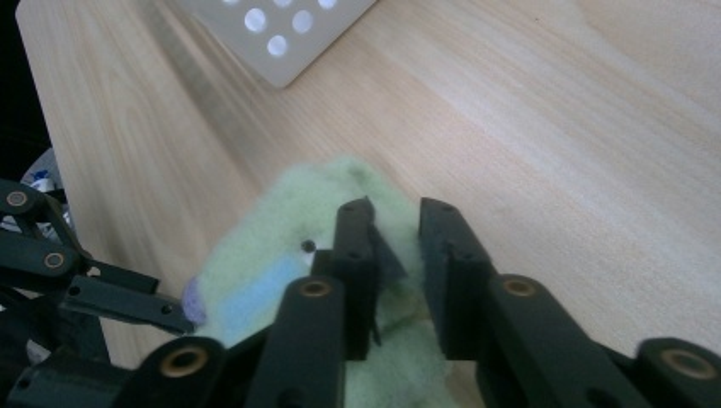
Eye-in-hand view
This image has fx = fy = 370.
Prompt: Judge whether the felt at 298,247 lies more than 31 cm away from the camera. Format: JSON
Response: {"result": false}

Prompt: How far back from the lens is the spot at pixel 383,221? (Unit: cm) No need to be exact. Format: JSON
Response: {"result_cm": 12}

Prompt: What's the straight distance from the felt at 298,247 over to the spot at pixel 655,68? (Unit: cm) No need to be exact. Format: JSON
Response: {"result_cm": 13}

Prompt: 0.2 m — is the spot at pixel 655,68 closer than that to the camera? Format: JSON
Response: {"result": true}

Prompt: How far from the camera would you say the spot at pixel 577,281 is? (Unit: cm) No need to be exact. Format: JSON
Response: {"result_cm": 11}

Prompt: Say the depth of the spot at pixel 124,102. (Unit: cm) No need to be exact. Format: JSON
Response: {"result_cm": 24}

